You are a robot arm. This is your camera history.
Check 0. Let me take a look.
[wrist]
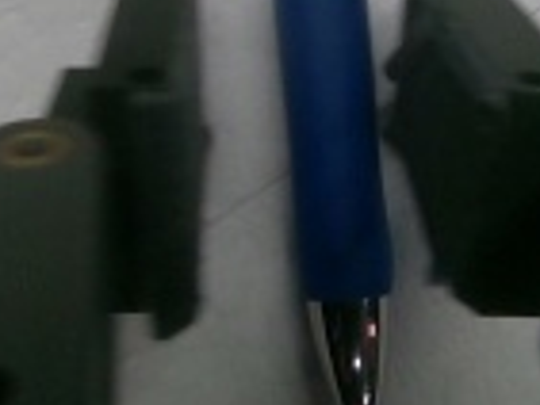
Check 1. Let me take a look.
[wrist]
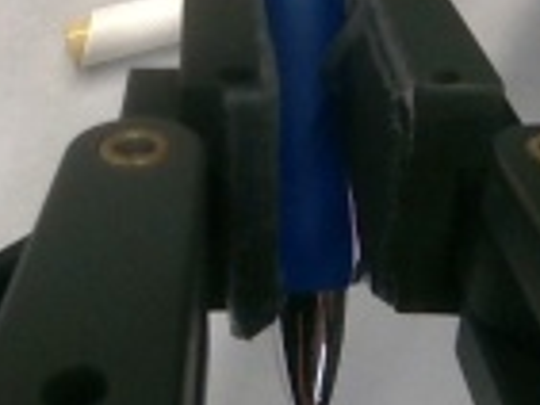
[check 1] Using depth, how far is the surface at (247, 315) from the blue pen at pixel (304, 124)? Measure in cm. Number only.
2.8
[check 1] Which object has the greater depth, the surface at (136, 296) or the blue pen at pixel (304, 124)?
blue pen at pixel (304, 124)
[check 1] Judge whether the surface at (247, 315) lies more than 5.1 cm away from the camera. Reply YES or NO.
YES
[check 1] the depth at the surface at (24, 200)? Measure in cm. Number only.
19.3
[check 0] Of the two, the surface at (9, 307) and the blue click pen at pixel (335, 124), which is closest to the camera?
surface at (9, 307)
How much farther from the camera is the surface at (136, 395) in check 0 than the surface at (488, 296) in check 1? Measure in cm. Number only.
2.2
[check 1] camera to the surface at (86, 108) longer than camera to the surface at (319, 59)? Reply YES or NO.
YES
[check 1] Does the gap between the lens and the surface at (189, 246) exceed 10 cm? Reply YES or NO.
NO
